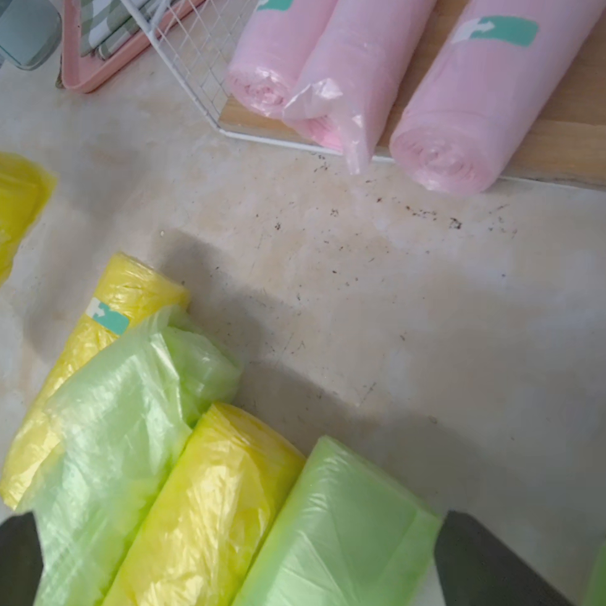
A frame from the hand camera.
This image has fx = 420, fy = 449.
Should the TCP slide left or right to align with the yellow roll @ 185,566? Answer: Left.
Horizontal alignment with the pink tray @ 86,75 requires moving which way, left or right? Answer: The pink tray @ 86,75? left.
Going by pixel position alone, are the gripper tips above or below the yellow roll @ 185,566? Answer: The gripper tips appear above the yellow roll @ 185,566 in the image.
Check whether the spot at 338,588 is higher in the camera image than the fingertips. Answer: No.
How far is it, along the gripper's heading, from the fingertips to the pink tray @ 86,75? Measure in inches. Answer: Close to 15.1 in.
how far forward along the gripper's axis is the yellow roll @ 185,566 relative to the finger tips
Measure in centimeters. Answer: About 3.3 cm.
